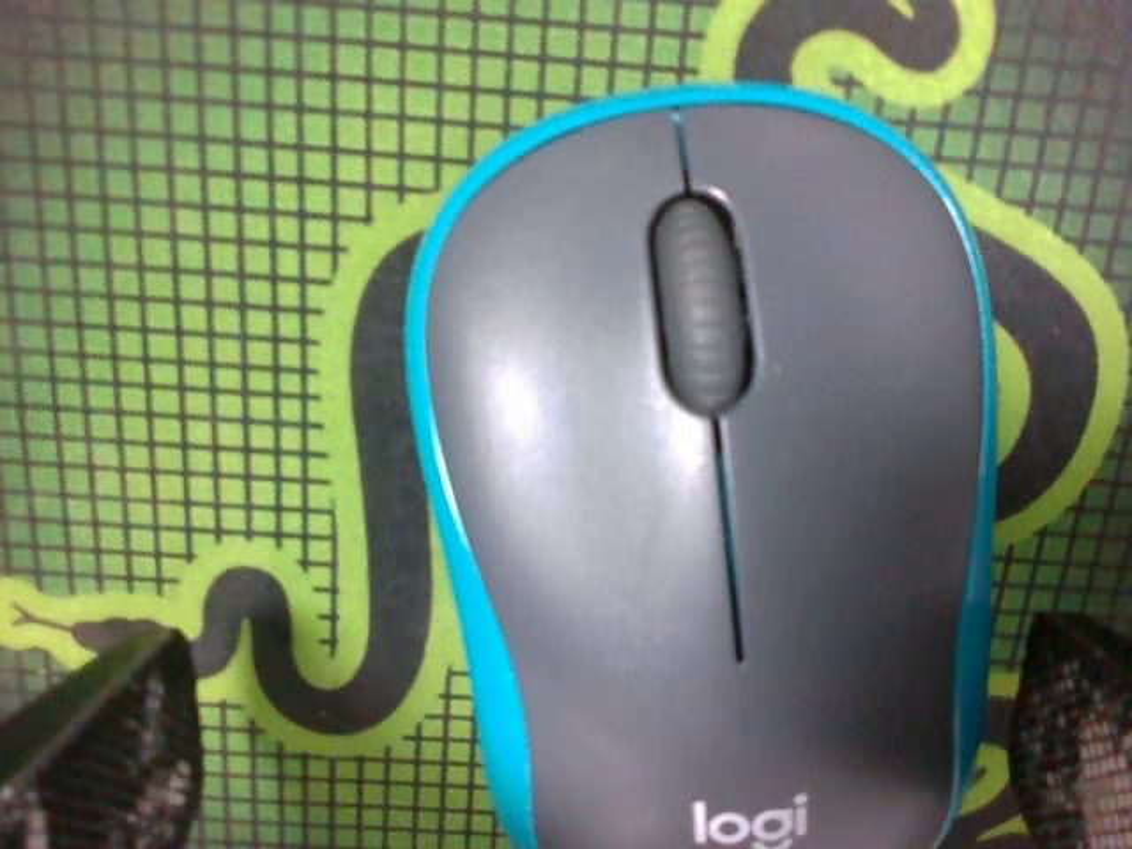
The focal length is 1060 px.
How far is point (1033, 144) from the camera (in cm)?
12.5
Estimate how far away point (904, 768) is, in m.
0.105
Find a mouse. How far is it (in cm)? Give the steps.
Pixel: (710, 476)
Endpoints: (423, 466), (994, 466)
Size in pixels = 994 - 423 = 571 px
Real size ≈ 5.5 cm
Distance from the camera = focal length × real size / size in pixels = 1060 × 5.5 / 571 = 10.2 cm
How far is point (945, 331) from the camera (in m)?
0.103
